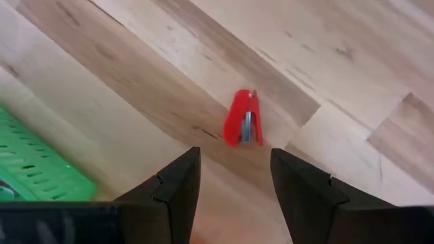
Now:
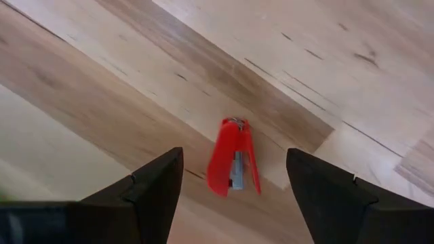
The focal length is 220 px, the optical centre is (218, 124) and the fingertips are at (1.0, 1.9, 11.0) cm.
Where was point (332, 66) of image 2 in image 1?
[321, 58]
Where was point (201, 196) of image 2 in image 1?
[217, 154]
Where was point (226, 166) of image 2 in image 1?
[238, 125]
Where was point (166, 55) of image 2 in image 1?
[198, 42]
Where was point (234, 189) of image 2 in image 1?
[243, 143]
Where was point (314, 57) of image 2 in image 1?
[308, 50]
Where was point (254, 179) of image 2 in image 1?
[258, 140]
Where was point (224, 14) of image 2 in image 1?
[244, 15]
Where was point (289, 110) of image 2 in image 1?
[286, 88]
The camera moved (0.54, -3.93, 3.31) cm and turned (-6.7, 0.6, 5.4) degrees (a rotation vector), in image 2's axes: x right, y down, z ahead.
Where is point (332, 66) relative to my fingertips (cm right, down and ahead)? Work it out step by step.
In image 1: (321, 58)
Lens distortion: small
Corrected for the turn = (321, 58) rotated by (6.7, -0.6, -5.4) degrees = (315, 19)
Parallax in y = 19 - 66 = -47 px
Pixels from centre = 19 - 124 = -105 px
Depth = (focal length × move down - pixels from centre × move ahead) / parallax = (220 × (-3.93) - (-105) × 3.31) / (-47) = (-864.6 - (-347.55)) / (-47) = -517.05 / (-47) = 11.0 cm
Right of the camera = (x - centre x) × depth / focal length = (332 - 218) × 11.0 / 220 = 5.7 cm
Down from the camera = (y - centre y) × depth / focal length = (66 - 124) × 11.0 / 220 = -2.9 cm
Offset = (right, down, depth) - fingertips = (5.7, -2.9, 11.0) - (1.0, 1.9, 11.0) = (4.7, -4.8, 0.0) cm
Between the fingers? no
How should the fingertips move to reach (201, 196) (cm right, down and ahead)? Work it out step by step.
In image 1: (217, 154)
Lens distortion: small
Corrected for the turn = (217, 154) rotated by (6.7, -0.6, -5.4) degrees = (216, 128)
Parallax in y = 128 - 196 = -68 px
Pixels from centre = 128 - 124 = 4 px
Depth = (focal length × move down - pixels from centre × move ahead) / parallax = (220 × (-3.93) - 4 × 3.31) / (-68) = (-864.6 - 13.24) / (-68) = -877.84 / (-68) = 12.9 cm
Right of the camera = (x - centre x) × depth / focal length = (201 - 218) × 12.9 / 220 = -1.0 cm
Down from the camera = (y - centre y) × depth / focal length = (196 - 124) × 12.9 / 220 = 4.2 cm
Offset = (right, down, depth) - fingertips = (-1.0, 4.2, 12.9) - (1.0, 1.9, 11.0) = (-2.0, 2.3, 1.9) cm
Between the fingers? no
